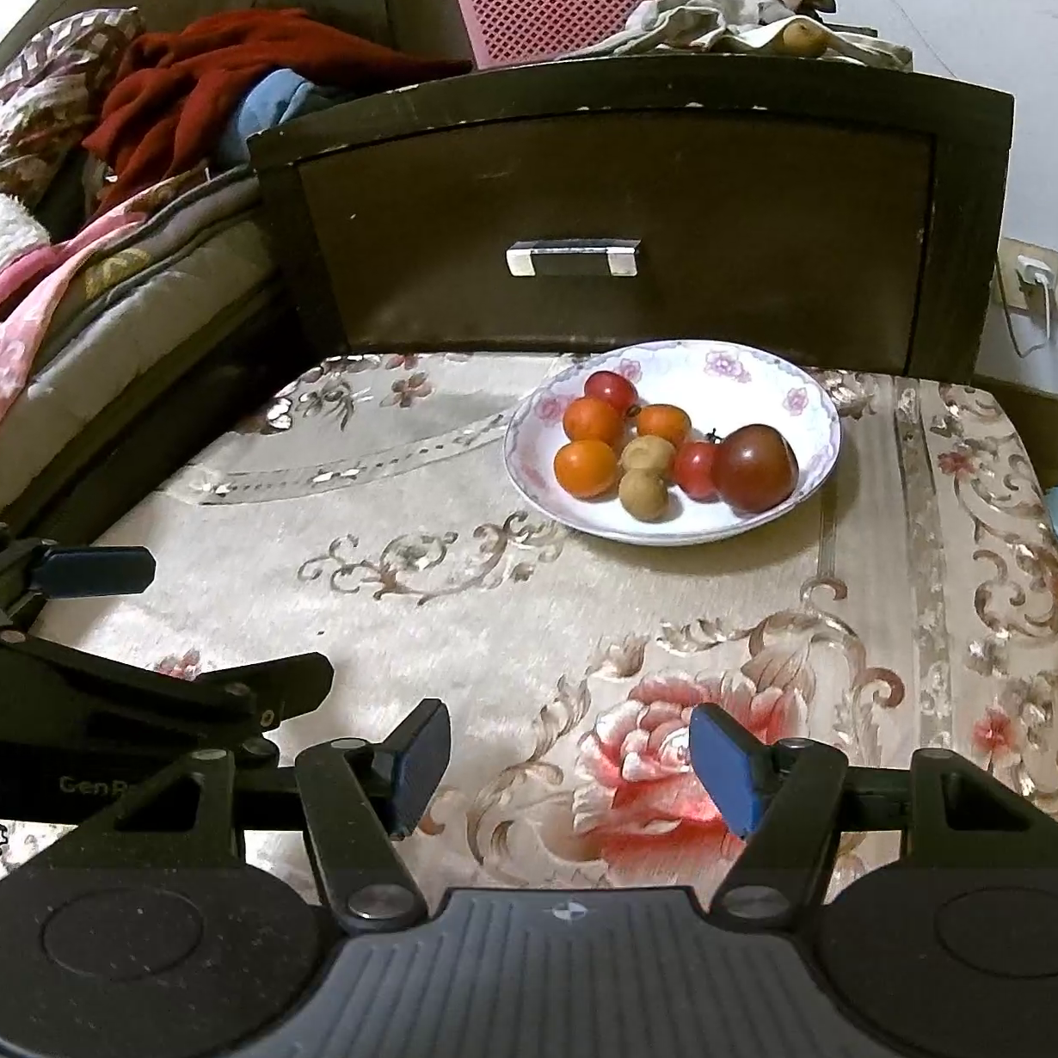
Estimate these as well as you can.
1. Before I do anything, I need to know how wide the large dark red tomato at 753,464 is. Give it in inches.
1.5 in
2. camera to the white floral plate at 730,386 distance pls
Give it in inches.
14.9 in
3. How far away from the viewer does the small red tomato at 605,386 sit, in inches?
14.5 in
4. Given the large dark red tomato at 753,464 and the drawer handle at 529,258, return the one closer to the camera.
The large dark red tomato
